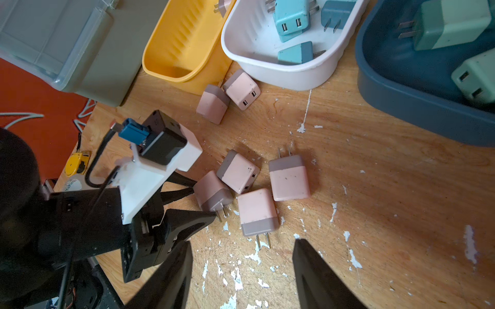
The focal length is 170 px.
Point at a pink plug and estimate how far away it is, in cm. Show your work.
Pixel: (241, 88)
Edges: (230, 77), (253, 101)
Size in pixels = √((253 - 230)² + (101 - 77)²) = 33 px
True size ≈ 5.0 cm
Depth = focal length · true size / size in pixels = 170 · 5.0 / 33 = 25.8 cm
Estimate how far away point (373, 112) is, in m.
0.202
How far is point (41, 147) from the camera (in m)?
0.484
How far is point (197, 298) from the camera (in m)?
0.233
